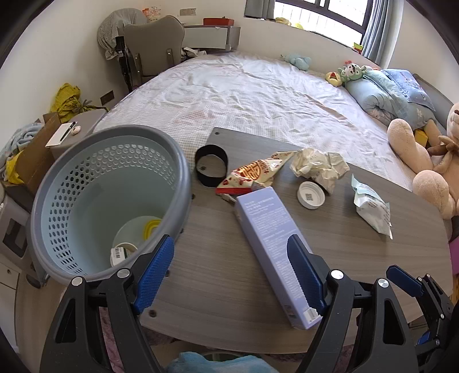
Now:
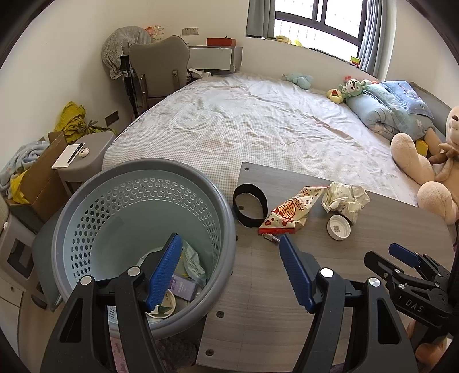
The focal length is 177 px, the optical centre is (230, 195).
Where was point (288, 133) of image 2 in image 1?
[276, 108]
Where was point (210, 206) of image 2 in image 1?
[174, 167]
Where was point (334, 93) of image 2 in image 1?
[333, 76]
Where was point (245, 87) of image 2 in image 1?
[239, 65]
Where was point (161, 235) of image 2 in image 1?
[139, 203]
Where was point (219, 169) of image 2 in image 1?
[199, 138]
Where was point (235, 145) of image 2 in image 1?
[218, 117]
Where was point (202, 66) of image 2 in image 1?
[197, 44]
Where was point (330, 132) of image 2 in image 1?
[322, 111]
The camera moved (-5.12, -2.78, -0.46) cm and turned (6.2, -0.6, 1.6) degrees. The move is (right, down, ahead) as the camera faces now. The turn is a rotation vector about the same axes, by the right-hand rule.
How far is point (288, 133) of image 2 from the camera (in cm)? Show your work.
In image 1: (276, 108)
Lens distortion: too large to triangulate
Depth by eye ≈ 60.2 cm
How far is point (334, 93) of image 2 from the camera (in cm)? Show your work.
In image 1: (333, 76)
Lens distortion: too large to triangulate
Depth by eye ≈ 110.1 cm
